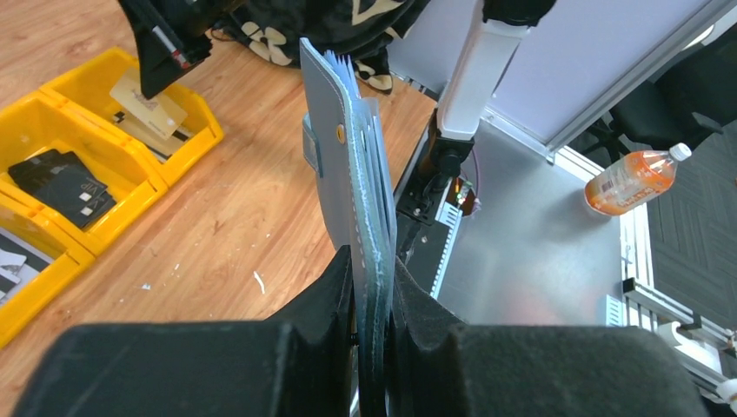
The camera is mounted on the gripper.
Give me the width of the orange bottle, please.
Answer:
10.4 centimeters
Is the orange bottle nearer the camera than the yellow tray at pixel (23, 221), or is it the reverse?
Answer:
the yellow tray
